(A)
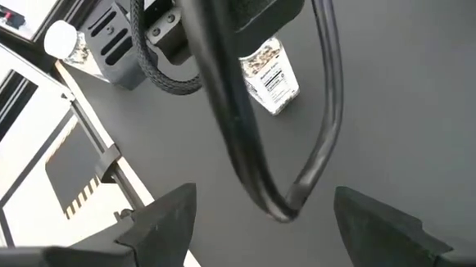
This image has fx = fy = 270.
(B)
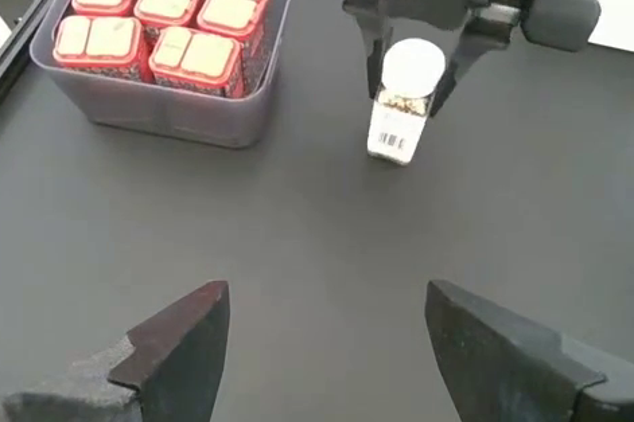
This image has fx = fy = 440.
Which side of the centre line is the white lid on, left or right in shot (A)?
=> Left.
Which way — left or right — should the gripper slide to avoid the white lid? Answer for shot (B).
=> Left.
